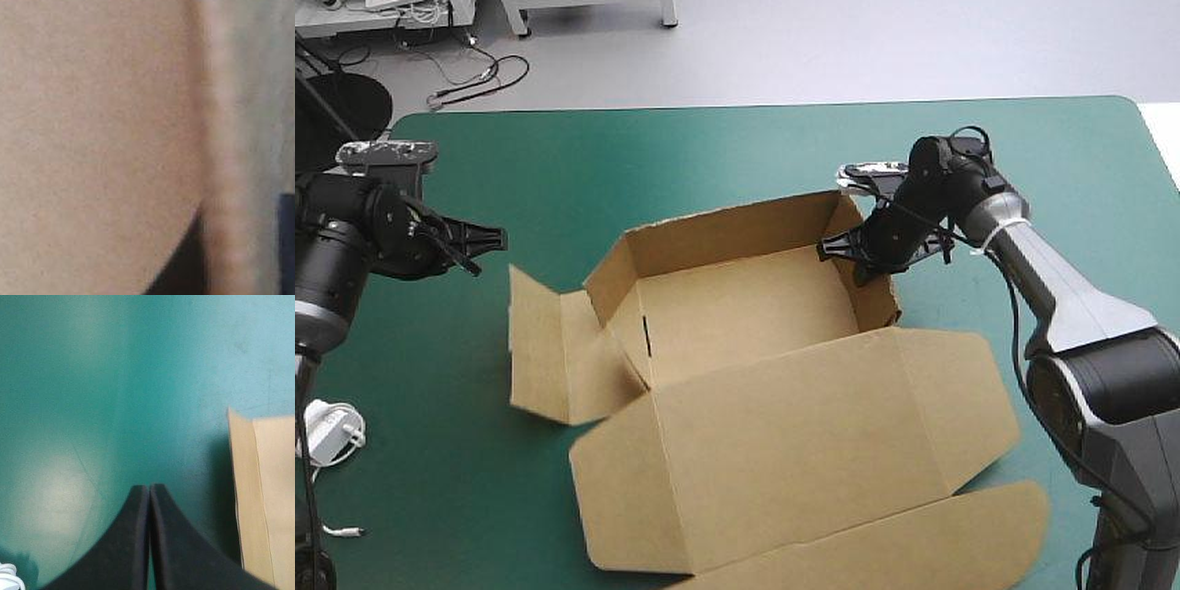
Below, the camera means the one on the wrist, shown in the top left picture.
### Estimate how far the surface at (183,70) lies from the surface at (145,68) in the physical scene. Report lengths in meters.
0.009 m

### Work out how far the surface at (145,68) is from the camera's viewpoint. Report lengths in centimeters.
About 16.6 cm.

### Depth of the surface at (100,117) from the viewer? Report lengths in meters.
0.175 m from the camera.

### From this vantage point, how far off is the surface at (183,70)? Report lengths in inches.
Depth: 6.4 in.

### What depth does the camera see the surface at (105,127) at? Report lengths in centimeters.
Somewhere near 17.5 cm.

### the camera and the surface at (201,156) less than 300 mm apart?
yes

